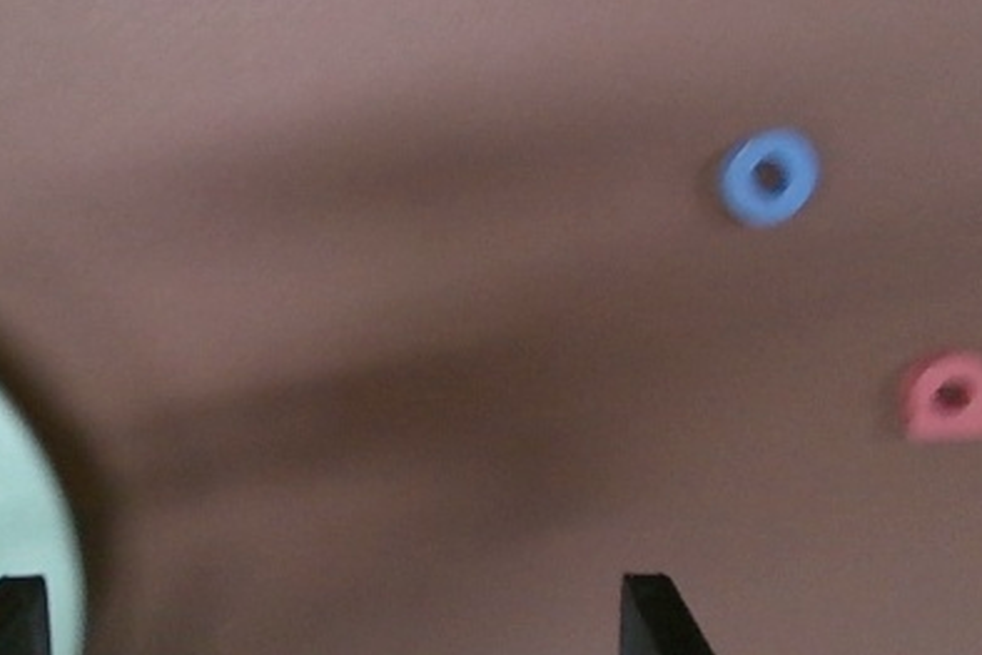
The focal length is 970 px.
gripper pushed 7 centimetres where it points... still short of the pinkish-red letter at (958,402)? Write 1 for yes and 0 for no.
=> 1
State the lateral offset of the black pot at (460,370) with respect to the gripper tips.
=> I can't see the black pot here.
